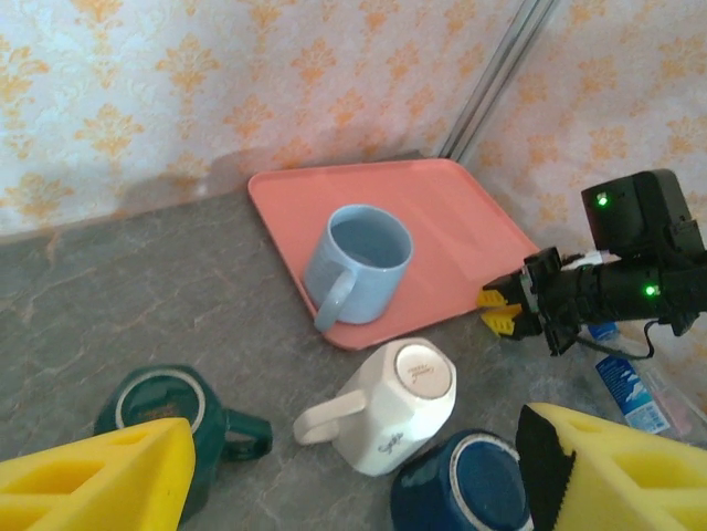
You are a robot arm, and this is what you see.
Measured at the fingertips, my distance to the green mug at (155, 404) is 194 mm.
